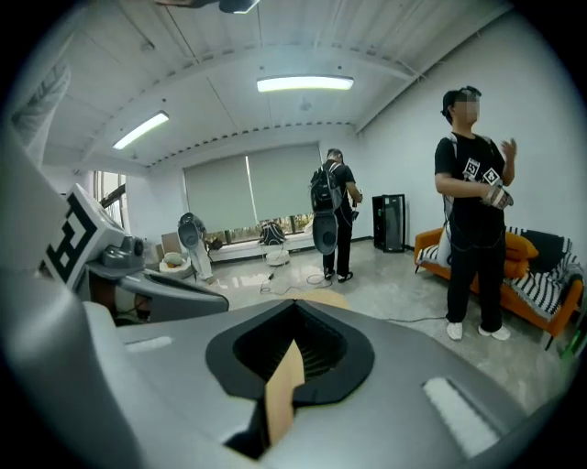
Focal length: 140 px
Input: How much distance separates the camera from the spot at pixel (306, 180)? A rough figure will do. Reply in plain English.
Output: Close to 3.1 metres.
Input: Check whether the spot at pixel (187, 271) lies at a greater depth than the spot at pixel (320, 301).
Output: Yes
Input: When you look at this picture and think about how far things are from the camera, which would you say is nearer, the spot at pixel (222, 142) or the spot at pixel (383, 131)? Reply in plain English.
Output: The spot at pixel (383, 131) is closer to the camera.
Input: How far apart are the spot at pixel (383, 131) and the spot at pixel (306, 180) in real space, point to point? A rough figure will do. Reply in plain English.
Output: Estimated: 1.9 metres.
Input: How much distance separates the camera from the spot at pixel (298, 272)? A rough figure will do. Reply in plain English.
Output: It's about 2.1 metres away.
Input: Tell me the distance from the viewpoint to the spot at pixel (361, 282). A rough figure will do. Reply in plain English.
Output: The depth is 1.6 metres.
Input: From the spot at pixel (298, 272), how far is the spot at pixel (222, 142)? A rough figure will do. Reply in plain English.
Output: My estimate is 3.1 metres.
